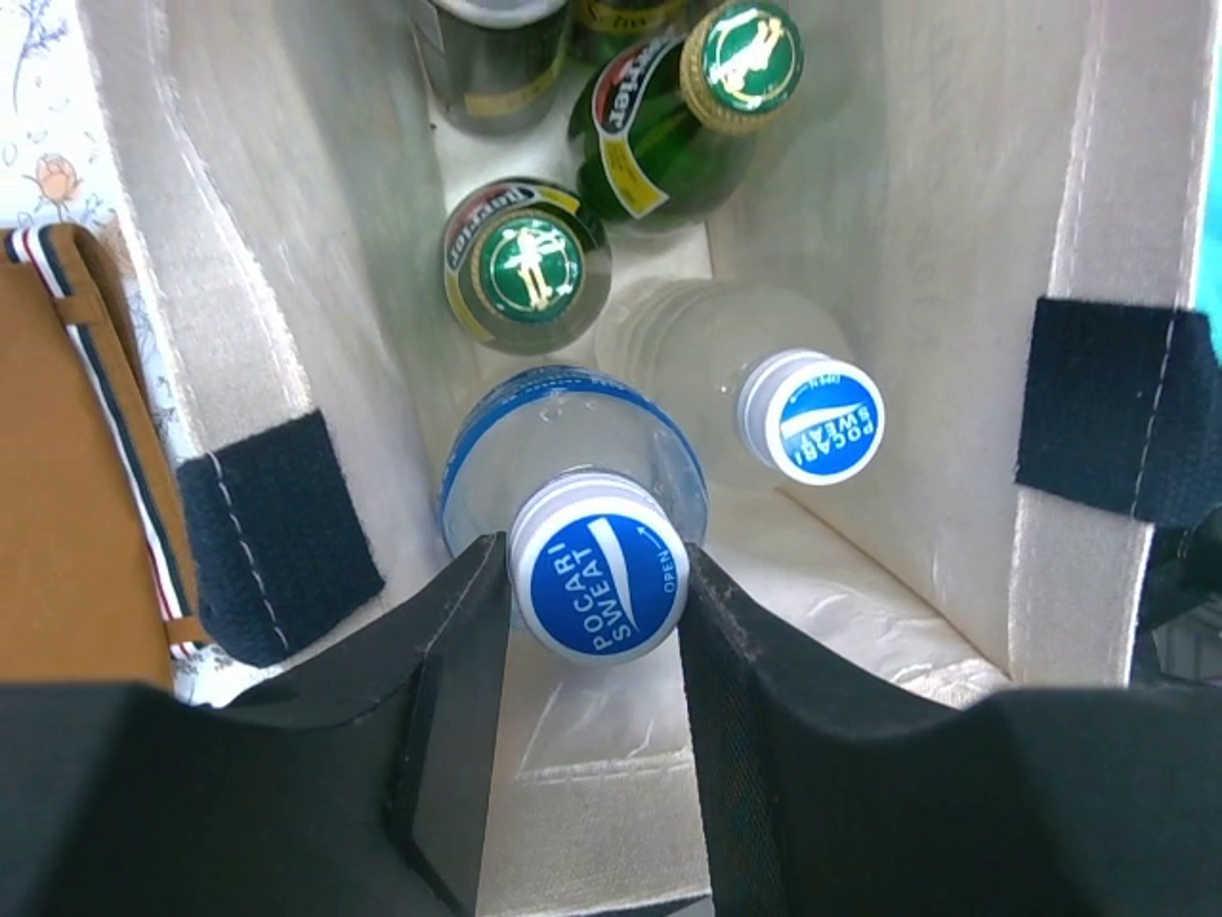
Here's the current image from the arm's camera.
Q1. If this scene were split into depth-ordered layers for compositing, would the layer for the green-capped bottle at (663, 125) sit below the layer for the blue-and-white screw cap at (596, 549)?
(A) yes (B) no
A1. A

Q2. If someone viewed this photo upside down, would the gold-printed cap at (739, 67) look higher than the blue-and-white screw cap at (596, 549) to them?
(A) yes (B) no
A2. B

